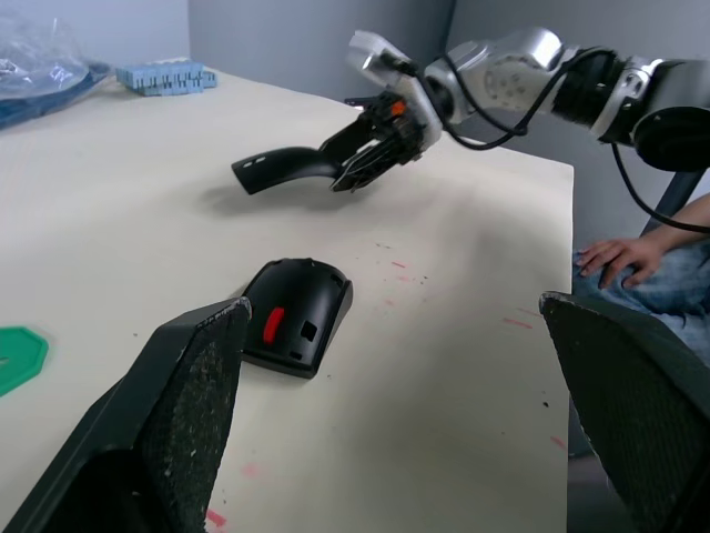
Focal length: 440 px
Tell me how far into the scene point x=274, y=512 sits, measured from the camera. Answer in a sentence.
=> The distance from the camera to point x=274, y=512 is 17.3 cm.
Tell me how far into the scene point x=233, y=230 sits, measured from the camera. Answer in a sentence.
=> The distance from the camera to point x=233, y=230 is 36.6 cm.
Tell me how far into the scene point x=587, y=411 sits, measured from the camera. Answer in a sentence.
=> The distance from the camera to point x=587, y=411 is 8.6 cm.
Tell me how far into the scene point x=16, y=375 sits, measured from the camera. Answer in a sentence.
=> The distance from the camera to point x=16, y=375 is 20.9 cm.
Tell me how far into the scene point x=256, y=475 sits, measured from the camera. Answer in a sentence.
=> The distance from the camera to point x=256, y=475 is 18.5 cm.
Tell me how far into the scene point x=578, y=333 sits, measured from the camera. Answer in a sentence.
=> The distance from the camera to point x=578, y=333 is 8.9 cm.
